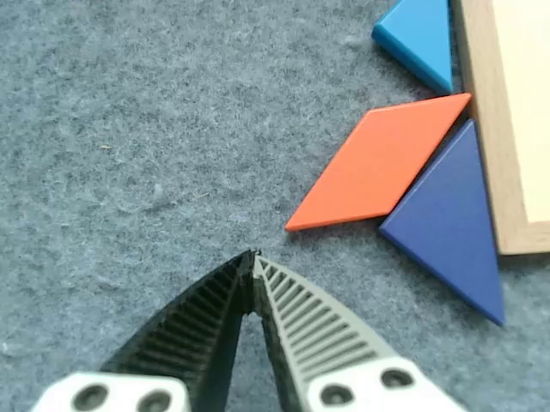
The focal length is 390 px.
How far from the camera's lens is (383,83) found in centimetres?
13.7

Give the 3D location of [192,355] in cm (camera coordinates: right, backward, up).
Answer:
(-1.8, -8.6, -3.3)

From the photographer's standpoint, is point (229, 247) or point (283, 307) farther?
point (229, 247)

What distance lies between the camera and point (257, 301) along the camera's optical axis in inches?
4.52

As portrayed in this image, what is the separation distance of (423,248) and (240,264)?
5.8cm

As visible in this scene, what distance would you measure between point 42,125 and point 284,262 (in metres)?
0.108

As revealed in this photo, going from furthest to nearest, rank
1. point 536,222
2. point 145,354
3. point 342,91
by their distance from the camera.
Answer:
point 342,91 → point 536,222 → point 145,354

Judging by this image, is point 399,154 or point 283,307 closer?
point 283,307

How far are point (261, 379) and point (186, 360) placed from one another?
0.187 feet

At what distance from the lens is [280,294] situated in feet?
0.349

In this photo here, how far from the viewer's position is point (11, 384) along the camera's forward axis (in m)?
0.143

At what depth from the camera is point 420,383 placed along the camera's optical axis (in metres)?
0.072

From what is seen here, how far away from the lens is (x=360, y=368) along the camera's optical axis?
76 millimetres

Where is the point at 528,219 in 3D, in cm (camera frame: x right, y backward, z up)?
(7.8, -11.9, -0.4)

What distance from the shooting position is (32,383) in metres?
0.142

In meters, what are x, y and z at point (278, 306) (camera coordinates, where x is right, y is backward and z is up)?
(0.001, -0.100, -0.026)

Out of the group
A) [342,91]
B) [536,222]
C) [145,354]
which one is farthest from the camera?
[342,91]

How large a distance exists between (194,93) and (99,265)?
2.85 inches

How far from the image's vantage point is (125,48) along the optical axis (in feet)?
0.493

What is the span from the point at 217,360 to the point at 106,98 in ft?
0.362

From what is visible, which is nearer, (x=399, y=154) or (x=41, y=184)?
(x=399, y=154)

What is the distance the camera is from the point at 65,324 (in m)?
0.143
